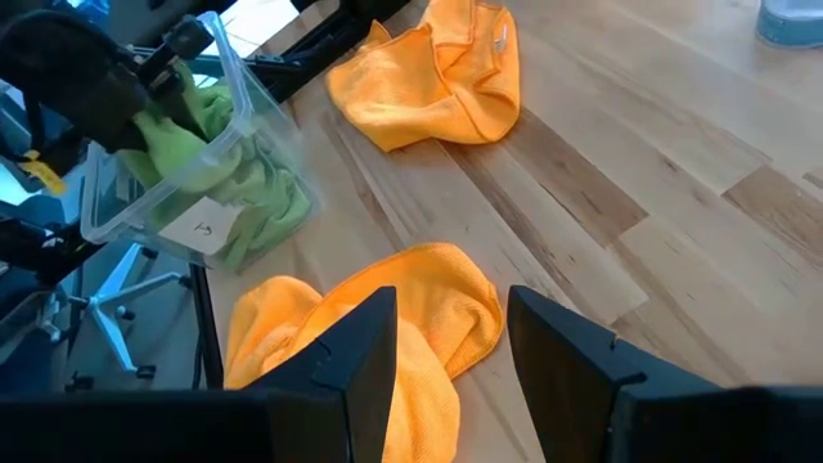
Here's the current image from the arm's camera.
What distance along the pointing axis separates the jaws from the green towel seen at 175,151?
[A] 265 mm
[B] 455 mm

A

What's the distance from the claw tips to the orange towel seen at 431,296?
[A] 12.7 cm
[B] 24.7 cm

B

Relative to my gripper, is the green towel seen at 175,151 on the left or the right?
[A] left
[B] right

A

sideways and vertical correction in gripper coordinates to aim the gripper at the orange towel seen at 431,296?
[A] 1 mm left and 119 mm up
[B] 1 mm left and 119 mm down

B

